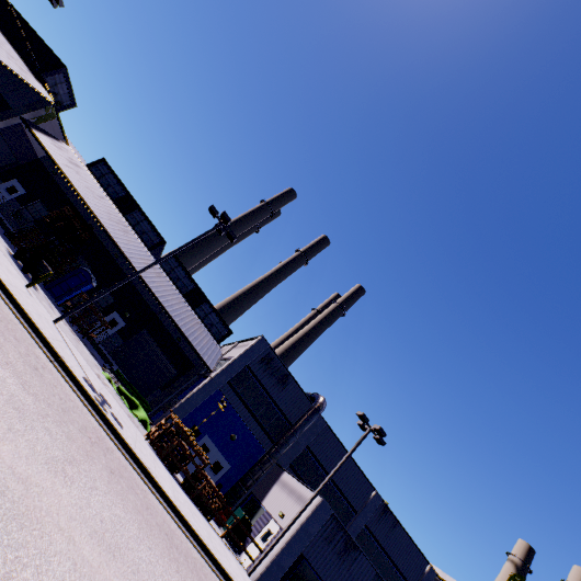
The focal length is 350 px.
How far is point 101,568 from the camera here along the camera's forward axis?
232 inches

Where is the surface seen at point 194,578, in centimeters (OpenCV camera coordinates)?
(-268, 806, 1034)

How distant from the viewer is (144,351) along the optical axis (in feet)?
106

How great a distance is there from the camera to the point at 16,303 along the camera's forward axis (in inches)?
497

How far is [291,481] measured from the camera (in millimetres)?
23749

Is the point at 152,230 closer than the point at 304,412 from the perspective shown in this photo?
No

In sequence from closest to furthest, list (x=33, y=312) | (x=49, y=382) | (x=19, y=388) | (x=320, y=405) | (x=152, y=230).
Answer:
1. (x=19, y=388)
2. (x=49, y=382)
3. (x=33, y=312)
4. (x=320, y=405)
5. (x=152, y=230)

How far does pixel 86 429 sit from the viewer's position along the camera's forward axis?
419 inches

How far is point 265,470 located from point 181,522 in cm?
1347

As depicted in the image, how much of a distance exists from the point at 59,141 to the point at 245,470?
103 feet

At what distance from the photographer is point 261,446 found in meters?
27.1

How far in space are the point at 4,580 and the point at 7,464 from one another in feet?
6.65

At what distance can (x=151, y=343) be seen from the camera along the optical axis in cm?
3263

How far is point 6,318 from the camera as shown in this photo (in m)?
11.0

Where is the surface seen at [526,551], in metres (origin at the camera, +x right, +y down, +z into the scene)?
(34.56, 38.11, 52.17)

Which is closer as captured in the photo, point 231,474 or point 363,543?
point 231,474

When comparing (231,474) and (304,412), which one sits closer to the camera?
(231,474)

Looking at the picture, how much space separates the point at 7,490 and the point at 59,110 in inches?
1487

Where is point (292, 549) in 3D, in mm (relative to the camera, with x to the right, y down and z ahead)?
(107, 13310, 18729)

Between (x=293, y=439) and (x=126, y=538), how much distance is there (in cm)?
2039

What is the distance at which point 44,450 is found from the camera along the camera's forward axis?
698 cm

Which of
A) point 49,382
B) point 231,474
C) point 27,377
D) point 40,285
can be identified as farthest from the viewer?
point 231,474

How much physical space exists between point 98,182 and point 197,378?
23387mm
